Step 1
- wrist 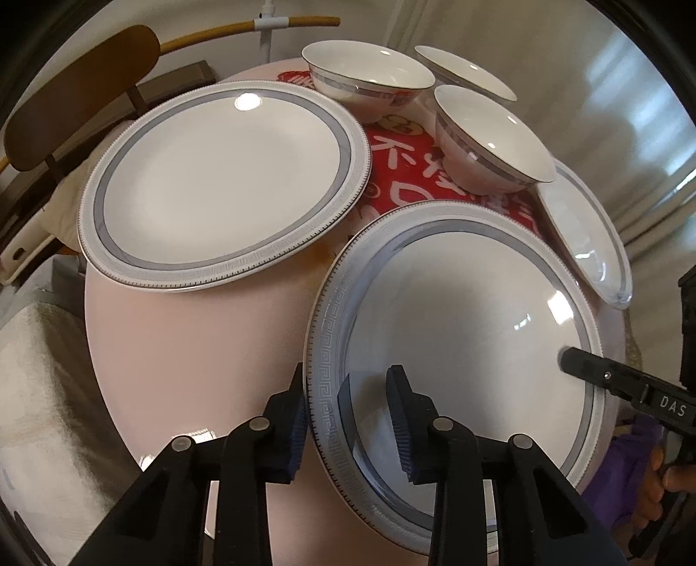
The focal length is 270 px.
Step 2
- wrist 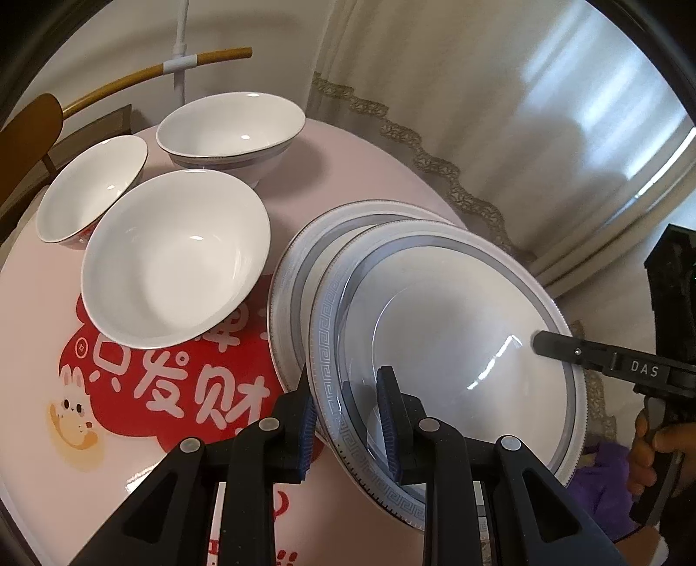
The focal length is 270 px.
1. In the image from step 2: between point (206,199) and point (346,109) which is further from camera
point (346,109)
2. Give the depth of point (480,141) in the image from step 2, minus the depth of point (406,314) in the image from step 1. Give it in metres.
0.564 m
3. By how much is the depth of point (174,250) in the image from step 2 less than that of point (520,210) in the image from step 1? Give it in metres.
0.052 m
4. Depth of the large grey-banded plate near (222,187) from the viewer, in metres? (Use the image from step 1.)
0.152 m
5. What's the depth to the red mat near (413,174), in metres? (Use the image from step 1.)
0.194 m
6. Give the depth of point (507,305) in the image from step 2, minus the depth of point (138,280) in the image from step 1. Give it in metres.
0.056 m
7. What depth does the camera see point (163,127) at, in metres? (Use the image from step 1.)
0.155 m
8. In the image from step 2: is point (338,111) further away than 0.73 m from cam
yes
